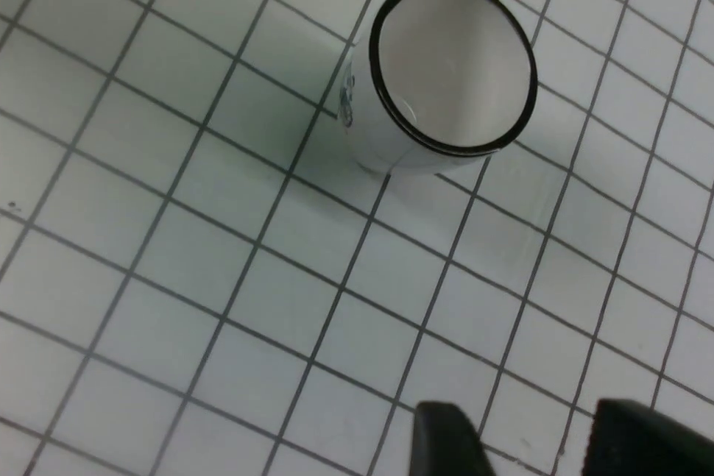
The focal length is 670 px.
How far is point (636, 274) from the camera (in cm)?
38.3
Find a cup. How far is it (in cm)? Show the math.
Pixel: (440, 74)
Edge pixels: (341, 87), (536, 87)
Size in the image = 536 - 341 = 195 px
Actual size ≈ 8.3 cm
Distance from the camera = focal length · actual size / size in the image = 670 · 8.3 / 195 = 28.5 cm
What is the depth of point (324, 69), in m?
0.35
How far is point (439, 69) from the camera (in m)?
0.31
